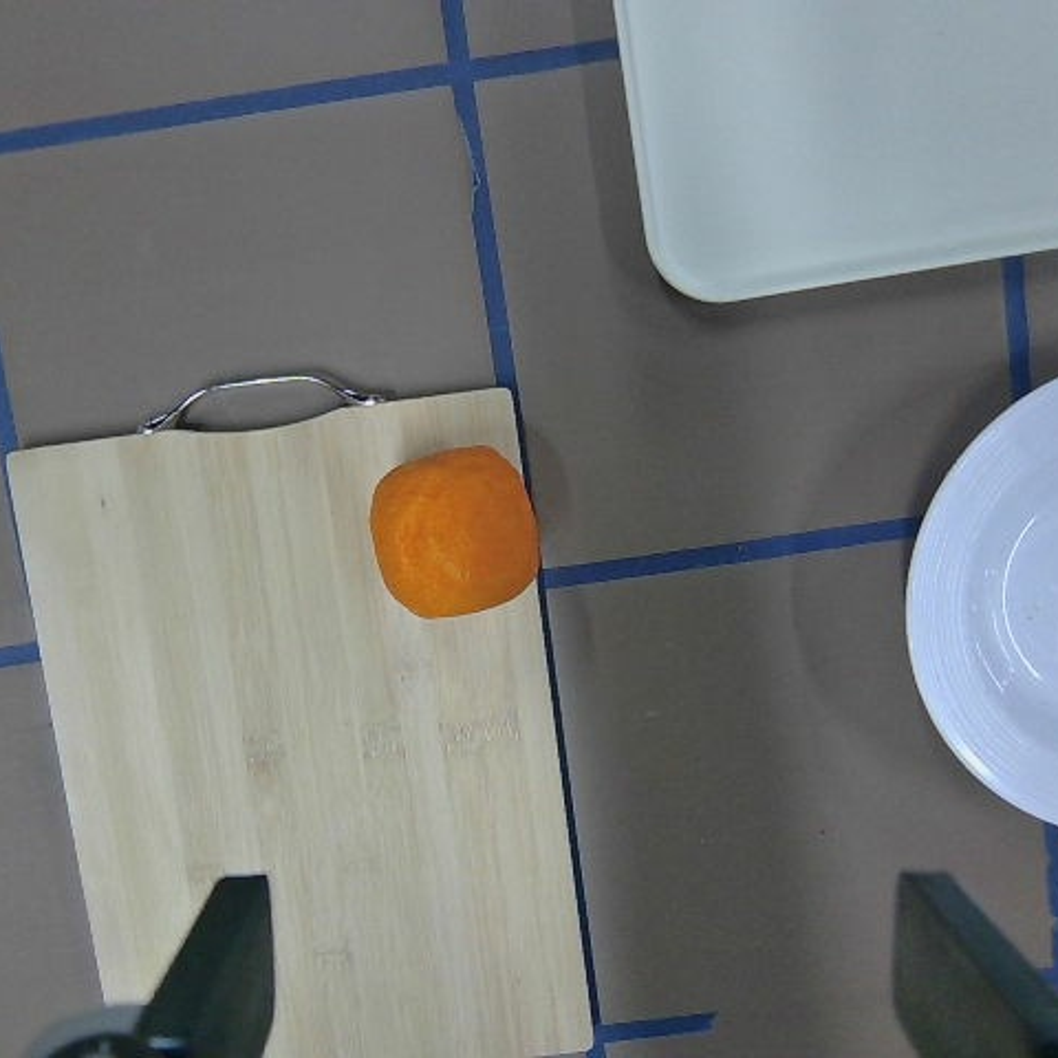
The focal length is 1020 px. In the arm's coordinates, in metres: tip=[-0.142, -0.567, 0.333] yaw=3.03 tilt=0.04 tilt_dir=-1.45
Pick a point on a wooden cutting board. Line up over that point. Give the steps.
Wooden cutting board: pixel (261, 717)
Where the gripper would land: (533, 602)
Gap right in the picture ≈ -0.132 m
Gap up in the picture ≈ -0.053 m
Picture right, in the arm's axes = (cos(yaw), sin(yaw)) = (cos(3.03), sin(3.03)) = (-0.994, 0.111)
Picture up, in the arm's axes = (-sin(yaw), cos(yaw)) = (-0.111, -0.994)
Move = gap right · picture right + gap up · picture up = -0.132 · (-0.994, 0.111) + (-0.053) · (-0.111, -0.994) = (0.137, 0.038) m
Goal = tip + move = (-0.142, -0.567) + (0.137, 0.038) = (-0.005, -0.529) m
Length of the move = √(0.137² + 0.038²) = 0.142 m
Lined up already (within 0.02 m)? 0.142 ≥ 0.02, so no
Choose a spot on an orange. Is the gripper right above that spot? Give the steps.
Orange: pixel (452, 516)
Where the gripper would land: (533, 602)
Gap right in the picture ≈ -0.033 m
Gap up in the picture ≈ 0.047 m
Picture right, in the arm's axes = (cos(yaw), sin(yaw)) = (cos(3.03), sin(3.03)) = (-0.994, 0.111)
Picture up, in the arm's axes = (-sin(yaw), cos(yaw)) = (-0.111, -0.994)
Move = gap right · picture right + gap up · picture up = -0.033 · (-0.994, 0.111) + 0.047 · (-0.111, -0.994) = (0.028, -0.050) m
Goal = tip + move = (-0.142, -0.567) + (0.028, -0.050) = (-0.114, -0.617) m
Length of the move = √(0.028² + (-0.050)²) = 0.057 m
Lined up (within 0.02 m)? 0.057 ≥ 0.02, so no
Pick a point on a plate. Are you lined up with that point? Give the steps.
Plate: pixel (1050, 594)
Where the gripper would land: (533, 602)
Gap right in the picture ≈ 0.245 m
Gap up in the picture ≈ -0.001 m
Picture right, in the arm's axes = (cos(yaw), sin(yaw)) = (cos(3.03), sin(3.03)) = (-0.994, 0.111)
Picture up, in the arm's axes = (-sin(yaw), cos(yaw)) = (-0.111, -0.994)
Move = gap right · picture right + gap up · picture up = 0.245 · (-0.994, 0.111) + (-0.001) · (-0.111, -0.994) = (-0.243, 0.028) m
Goal = tip + move = (-0.142, -0.567) + (-0.243, 0.028) = (-0.385, -0.539) m
Length of the move = √((-0.243)² + 0.028²) = 0.245 m
Lined up (within 0.02 m)? 0.245 ≥ 0.02, so no
